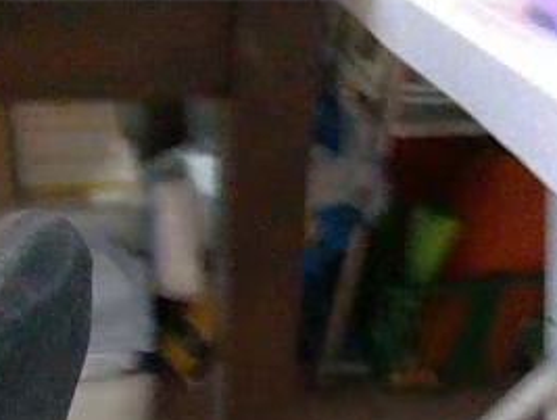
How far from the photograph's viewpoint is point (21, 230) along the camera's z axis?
9.1 cm

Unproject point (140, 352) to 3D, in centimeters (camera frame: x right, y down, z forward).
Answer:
(-14.5, 14.9, 90.0)

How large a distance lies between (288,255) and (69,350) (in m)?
0.568

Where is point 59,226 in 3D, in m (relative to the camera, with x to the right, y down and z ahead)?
(-0.025, 0.002, 0.097)

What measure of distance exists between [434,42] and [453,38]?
23 millimetres

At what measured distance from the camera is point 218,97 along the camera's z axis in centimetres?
58.3

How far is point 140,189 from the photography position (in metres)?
1.091

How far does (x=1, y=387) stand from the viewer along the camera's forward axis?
7.3cm

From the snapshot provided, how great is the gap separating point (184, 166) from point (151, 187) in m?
0.052

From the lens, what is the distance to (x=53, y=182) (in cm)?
107.9

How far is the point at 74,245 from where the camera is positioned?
97mm

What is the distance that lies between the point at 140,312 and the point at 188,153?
0.242 meters

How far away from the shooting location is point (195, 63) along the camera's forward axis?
56.2 centimetres

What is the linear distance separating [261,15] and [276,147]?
0.323 feet

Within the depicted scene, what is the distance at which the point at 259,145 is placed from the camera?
602mm

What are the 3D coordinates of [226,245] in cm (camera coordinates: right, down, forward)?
(-4.0, 2.7, 65.3)

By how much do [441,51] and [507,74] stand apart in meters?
0.073

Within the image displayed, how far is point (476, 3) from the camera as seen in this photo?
501 mm
